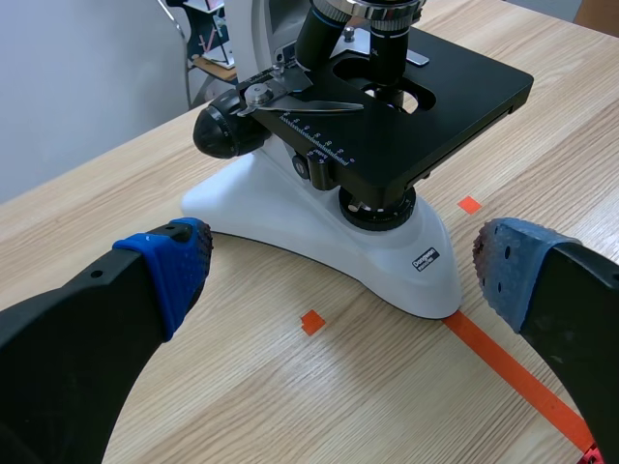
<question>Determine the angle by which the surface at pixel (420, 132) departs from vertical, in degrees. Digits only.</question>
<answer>88</answer>
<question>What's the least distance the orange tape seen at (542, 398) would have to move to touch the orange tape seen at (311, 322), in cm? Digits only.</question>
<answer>10.7</answer>
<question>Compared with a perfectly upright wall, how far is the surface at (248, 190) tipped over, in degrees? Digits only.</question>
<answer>69</answer>
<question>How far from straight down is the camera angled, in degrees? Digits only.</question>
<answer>38</answer>
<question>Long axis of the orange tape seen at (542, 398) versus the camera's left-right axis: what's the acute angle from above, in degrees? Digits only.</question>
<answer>53</answer>
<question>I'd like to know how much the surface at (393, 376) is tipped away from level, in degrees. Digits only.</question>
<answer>0</answer>
